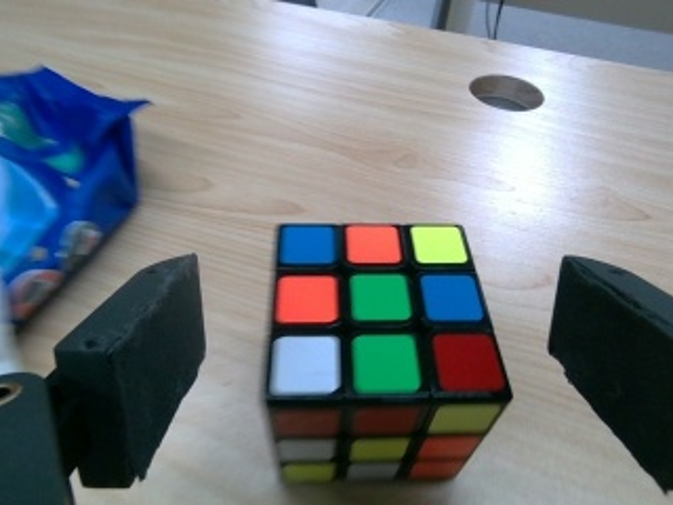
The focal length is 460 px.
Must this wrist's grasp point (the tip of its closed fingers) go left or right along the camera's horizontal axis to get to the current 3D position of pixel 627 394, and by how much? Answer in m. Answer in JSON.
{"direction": "right", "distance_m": 0.040}

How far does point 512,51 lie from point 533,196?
0.582 ft

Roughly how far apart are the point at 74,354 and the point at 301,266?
54 millimetres

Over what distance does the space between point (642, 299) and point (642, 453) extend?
25mm

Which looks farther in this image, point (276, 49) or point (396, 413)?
point (276, 49)

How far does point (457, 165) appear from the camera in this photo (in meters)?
0.252

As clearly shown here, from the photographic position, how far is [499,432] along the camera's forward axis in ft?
0.499

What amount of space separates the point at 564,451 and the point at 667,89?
298 mm

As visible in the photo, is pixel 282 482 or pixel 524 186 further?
pixel 524 186

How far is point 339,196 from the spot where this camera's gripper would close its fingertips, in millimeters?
123

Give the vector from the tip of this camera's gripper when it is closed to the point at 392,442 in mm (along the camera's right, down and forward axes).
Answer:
(5, 40, 4)

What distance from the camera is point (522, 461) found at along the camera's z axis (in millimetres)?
146

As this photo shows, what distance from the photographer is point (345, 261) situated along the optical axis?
108mm

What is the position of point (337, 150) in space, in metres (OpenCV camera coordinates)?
(0.001, -0.057, 0.257)

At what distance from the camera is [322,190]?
0.764 ft

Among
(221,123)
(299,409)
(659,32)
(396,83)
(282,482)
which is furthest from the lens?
(659,32)

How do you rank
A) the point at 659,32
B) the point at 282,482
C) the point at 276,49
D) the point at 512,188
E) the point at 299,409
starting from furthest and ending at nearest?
the point at 659,32 > the point at 276,49 > the point at 512,188 > the point at 282,482 > the point at 299,409

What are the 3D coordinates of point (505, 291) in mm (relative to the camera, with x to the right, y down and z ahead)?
(72, 17, 193)

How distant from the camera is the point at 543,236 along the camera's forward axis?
8.49 inches

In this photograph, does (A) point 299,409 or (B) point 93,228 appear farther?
(B) point 93,228

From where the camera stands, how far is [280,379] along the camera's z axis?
0.285ft

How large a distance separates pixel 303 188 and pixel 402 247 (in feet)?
0.419

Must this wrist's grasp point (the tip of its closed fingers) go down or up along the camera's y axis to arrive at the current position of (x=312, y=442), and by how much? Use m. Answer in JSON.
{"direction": "down", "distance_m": 0.037}

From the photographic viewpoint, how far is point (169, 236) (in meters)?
0.207

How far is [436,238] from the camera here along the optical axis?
4.61 inches

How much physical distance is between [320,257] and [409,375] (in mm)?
35

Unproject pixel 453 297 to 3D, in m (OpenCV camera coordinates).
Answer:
(0.026, 0.010, 0.100)
